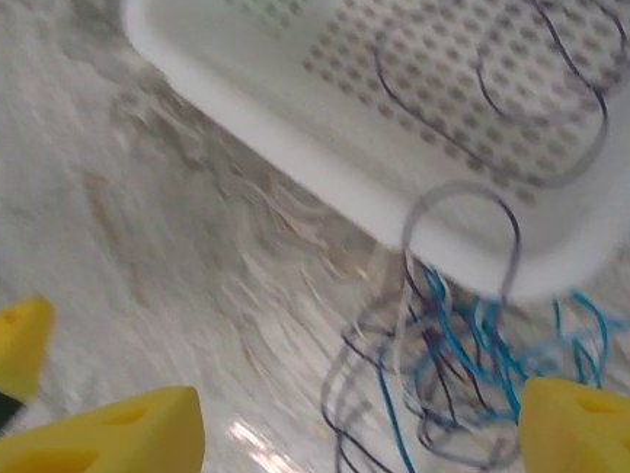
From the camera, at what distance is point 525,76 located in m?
0.29

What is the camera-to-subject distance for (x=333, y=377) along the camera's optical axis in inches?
12.73

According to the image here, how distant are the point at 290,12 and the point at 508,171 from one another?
0.17 metres

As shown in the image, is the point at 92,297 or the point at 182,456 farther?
the point at 92,297

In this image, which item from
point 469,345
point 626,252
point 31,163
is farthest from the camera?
point 31,163

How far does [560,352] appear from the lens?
0.897 feet

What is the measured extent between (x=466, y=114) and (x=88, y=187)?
0.28 meters

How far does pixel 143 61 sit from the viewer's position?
42.5cm

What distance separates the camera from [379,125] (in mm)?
328

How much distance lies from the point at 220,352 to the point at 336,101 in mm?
169

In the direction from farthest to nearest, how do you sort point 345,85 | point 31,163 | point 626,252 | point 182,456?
point 31,163, point 345,85, point 626,252, point 182,456

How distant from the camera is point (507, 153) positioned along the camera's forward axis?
293 mm

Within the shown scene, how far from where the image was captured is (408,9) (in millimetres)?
328

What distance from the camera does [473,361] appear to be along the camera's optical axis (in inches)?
11.45

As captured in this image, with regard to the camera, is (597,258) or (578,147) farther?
(578,147)

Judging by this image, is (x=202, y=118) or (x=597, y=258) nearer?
(x=597, y=258)

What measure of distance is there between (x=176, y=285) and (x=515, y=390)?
0.717 feet

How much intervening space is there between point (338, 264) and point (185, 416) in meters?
0.24

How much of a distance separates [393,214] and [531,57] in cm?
14.9

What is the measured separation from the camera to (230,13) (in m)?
0.32

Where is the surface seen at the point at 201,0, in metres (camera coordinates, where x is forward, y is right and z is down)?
(0.307, -0.062, -0.129)

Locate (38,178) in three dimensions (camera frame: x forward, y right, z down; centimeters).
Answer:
(45.4, -21.5, -4.6)

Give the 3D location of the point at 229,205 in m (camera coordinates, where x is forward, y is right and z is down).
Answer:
(0.372, -0.055, -0.020)
